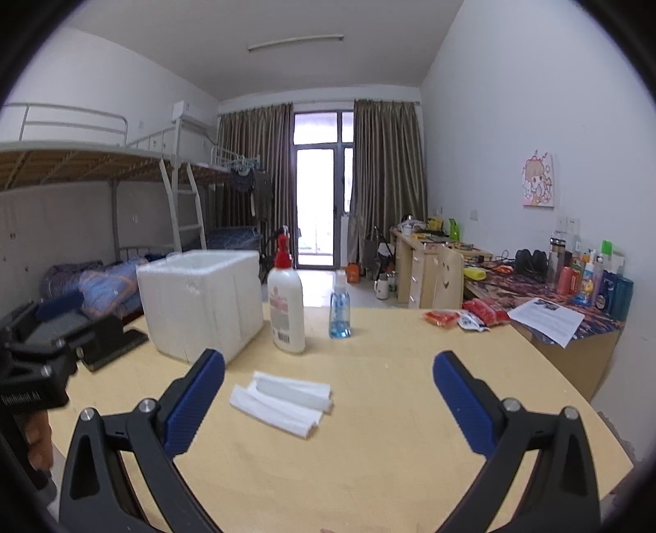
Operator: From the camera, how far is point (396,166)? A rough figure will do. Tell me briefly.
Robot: Around 3.3 m.
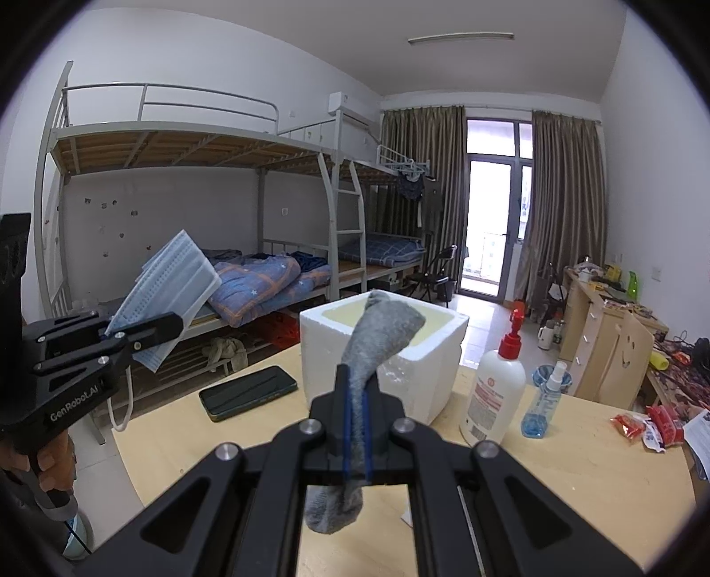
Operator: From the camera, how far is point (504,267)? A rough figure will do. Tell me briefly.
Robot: Around 3.3 m.
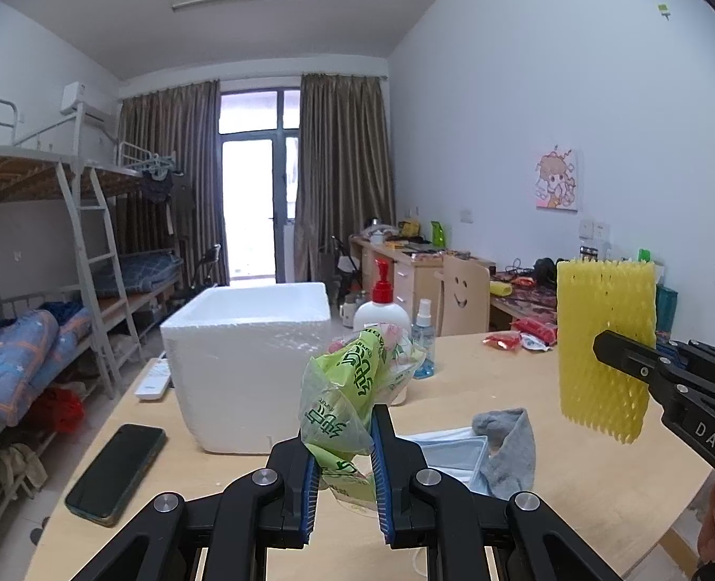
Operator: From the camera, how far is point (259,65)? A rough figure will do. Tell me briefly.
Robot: Around 3.1 m.
